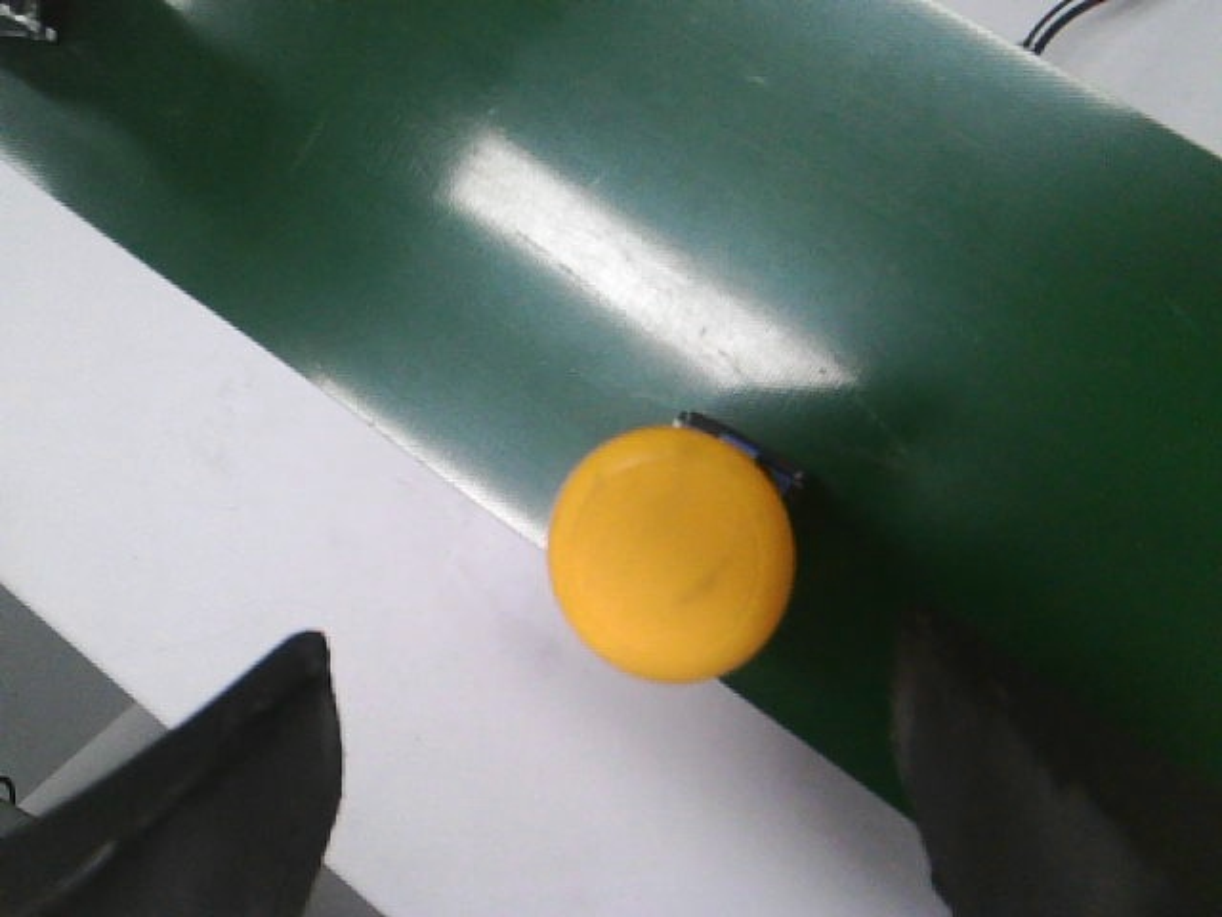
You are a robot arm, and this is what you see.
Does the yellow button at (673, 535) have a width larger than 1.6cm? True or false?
true
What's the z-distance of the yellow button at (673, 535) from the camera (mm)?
133
